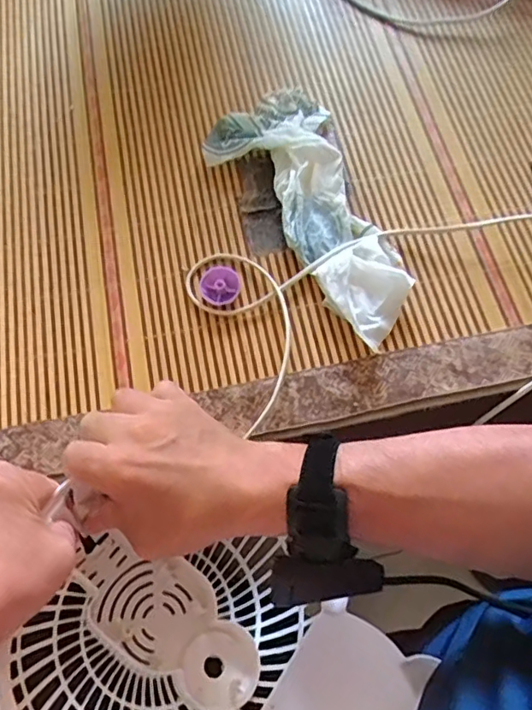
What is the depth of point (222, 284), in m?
0.467
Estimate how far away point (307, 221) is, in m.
0.475
